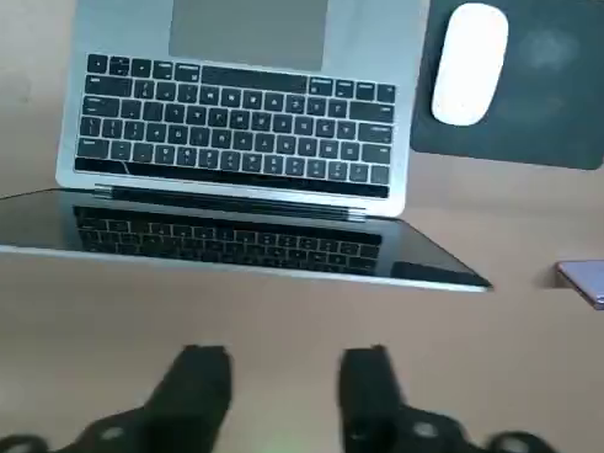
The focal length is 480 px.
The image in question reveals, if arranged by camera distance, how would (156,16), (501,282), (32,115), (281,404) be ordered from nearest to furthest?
1. (156,16)
2. (32,115)
3. (501,282)
4. (281,404)

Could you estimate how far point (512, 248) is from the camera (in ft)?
1.73

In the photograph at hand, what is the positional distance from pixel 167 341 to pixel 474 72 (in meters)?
0.45

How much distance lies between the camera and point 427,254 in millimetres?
283

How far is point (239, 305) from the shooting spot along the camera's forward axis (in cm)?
55.8

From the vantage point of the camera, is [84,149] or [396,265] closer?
[396,265]

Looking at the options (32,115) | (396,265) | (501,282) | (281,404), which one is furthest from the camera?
(281,404)

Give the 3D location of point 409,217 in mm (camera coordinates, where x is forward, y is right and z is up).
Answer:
(517, 117, 10)

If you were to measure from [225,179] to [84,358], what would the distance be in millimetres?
331

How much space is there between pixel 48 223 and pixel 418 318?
1.360 feet

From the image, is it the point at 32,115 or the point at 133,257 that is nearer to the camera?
the point at 133,257

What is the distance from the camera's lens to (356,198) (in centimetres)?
41.7

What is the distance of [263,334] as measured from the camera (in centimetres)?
57.0

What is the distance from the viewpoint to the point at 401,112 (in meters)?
0.42

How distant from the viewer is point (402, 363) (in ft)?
1.90

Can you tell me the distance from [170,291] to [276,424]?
22.2 cm

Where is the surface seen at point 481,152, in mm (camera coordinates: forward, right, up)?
(491, 188, 78)

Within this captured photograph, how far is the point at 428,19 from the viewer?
451 mm

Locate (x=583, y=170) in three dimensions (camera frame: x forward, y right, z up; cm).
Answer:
(49.5, 30.0, 6.0)

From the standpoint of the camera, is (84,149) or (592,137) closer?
(84,149)

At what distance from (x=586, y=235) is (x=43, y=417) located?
0.70 meters

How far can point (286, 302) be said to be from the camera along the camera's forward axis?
554 millimetres

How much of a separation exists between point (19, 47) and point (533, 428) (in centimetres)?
73.8
